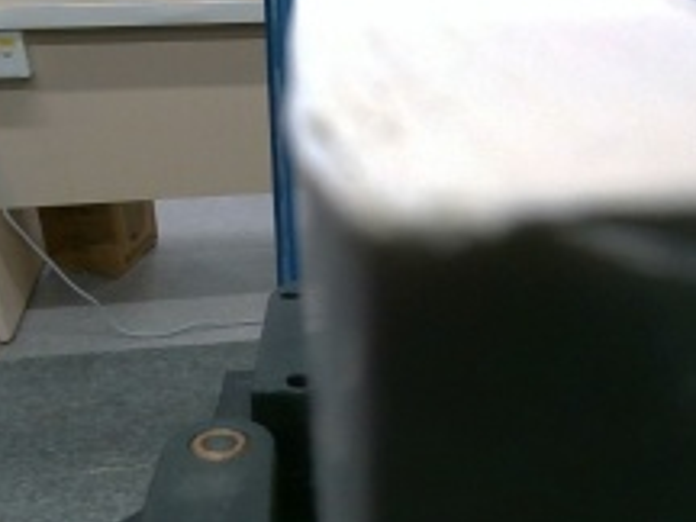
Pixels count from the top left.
depth from camera for the point at [211, 407]
[1] 0.82 m
[2] 2.34 m
[3] 3.97 m
[4] 1.38 m
4
quick q: the point at [230, 185] farther from cam than the point at [95, 256]?
[1] Yes
[2] No
2
How far does the camera sit from the point at [78, 420]?
[1] 2.11 m
[2] 3.32 m
[3] 1.34 m
3
What is the true 3D distance from the point at [230, 185] to the point at [20, 188]?
[1] 0.21 m
[2] 0.42 m
[3] 0.81 m
2
For this image, determine the depth of the point at [56, 107].
[1] 0.61 m
[2] 1.32 m
[3] 2.86 m
2
